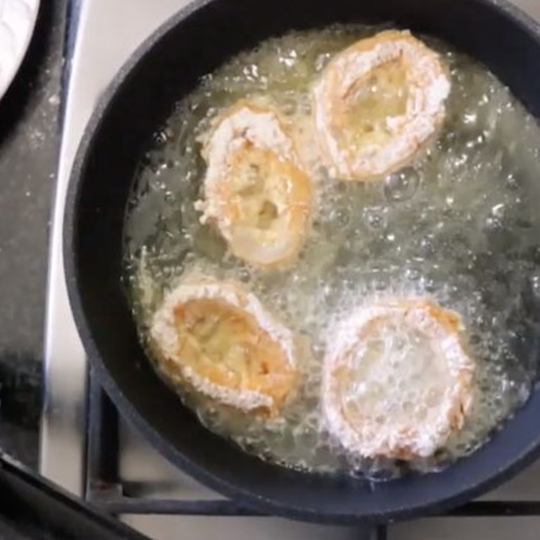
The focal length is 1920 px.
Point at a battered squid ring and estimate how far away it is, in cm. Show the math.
Position in the image: (375, 375)
Endpoints: (367, 456), (427, 299)
Size in the image = √((427 − 367)² + (456 − 299)²) = 168 px
Physical size ≈ 7.6 cm
Depth = focal length × physical size / size in the image = 1920 × 7.6 / 168 = 86.9 cm
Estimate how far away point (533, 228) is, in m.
0.891
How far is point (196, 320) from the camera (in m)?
0.869
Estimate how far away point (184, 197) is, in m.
0.885
